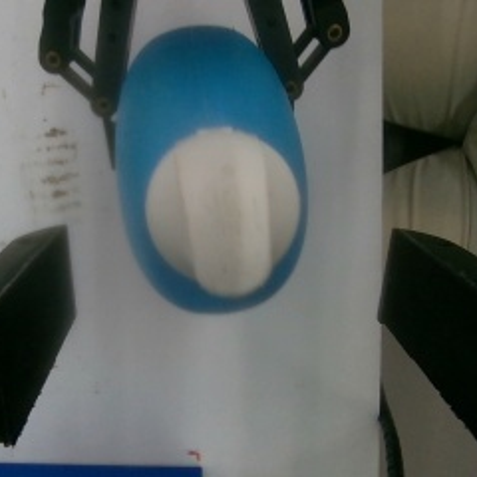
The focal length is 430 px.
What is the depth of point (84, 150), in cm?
32.0
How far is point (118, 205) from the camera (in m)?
0.324
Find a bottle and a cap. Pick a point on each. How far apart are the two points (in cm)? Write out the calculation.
Bottle: pixel (211, 90), depth ≈ 10.8 cm
Cap: pixel (225, 225), depth ≈ 8.8 cm
Difference across the image ≈ 3.4 cm
Depth difference = 10.8 - 8.8 = 2.0 cm
Straight-line distance = √(difference across the image² + depth difference²) = √(3.4² + 2.0²) = 3.9 cm
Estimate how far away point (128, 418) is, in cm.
34.4
